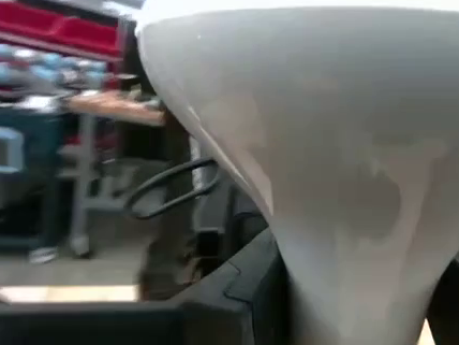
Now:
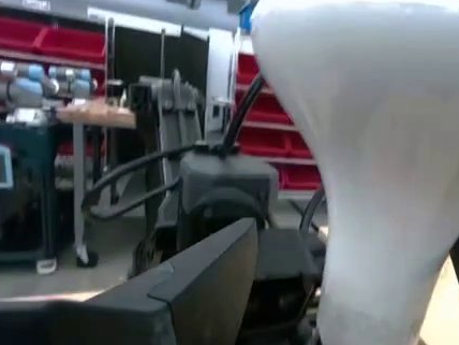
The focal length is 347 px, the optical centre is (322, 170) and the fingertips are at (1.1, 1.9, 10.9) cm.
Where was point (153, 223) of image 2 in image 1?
[187, 225]
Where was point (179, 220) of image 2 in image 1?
[225, 227]
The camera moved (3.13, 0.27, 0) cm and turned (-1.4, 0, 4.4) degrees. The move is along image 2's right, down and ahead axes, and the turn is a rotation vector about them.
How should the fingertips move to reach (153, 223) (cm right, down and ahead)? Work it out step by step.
Match in image 1: (187, 225)
Lens distortion: small
Corrected for the turn = (187, 225) rotated by (1.4, 0, -4.4) degrees = (192, 226)
Parallax in x = 192 − 153 = 39 px
Pixels from centre = 192 − 322 = -130 px
Depth = (focal length × move right − pixels from centre × move ahead) ÷ parallax = (347 × 3.13 − (-130) × 0) ÷ 39 = (1086.11 − 0) ÷ 39 = 1086.11 ÷ 39 = 27.8 cm
Right of the camera = (x − centre x) × depth ÷ focal length = (153 − 322) × 27.8 ÷ 347 = -13.5 cm
Down from the camera = (y − centre y) × depth ÷ focal length = (223 − 170) × 27.8 ÷ 347 = 4.2 cm
Offset = (right, down, depth) − fingertips = (-13.5, 4.2, 27.8) − (1.1, 1.9, 10.9) = (-14.6, 2.3, 16.9) cm
Would closing now pinch that exact spot? no
